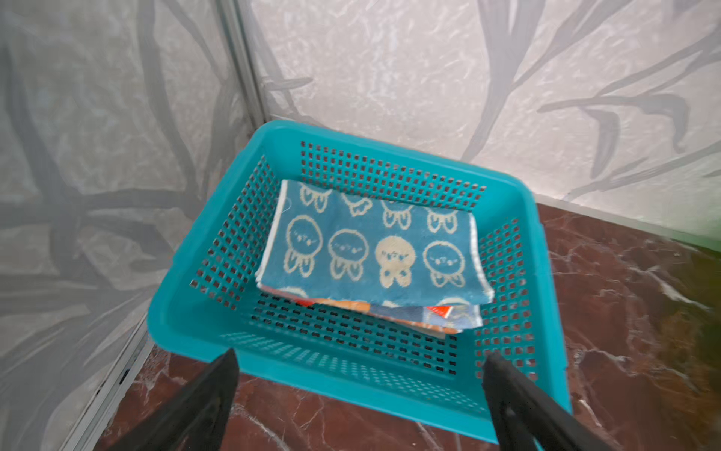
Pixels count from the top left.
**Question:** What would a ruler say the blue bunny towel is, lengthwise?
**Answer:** About 25.2cm

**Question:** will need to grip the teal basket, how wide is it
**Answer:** About 35.9cm

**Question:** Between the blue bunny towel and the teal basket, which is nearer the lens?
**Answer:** The teal basket

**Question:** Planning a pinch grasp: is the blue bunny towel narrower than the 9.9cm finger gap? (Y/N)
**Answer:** N

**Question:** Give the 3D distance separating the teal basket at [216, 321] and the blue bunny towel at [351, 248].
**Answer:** About 16.1cm

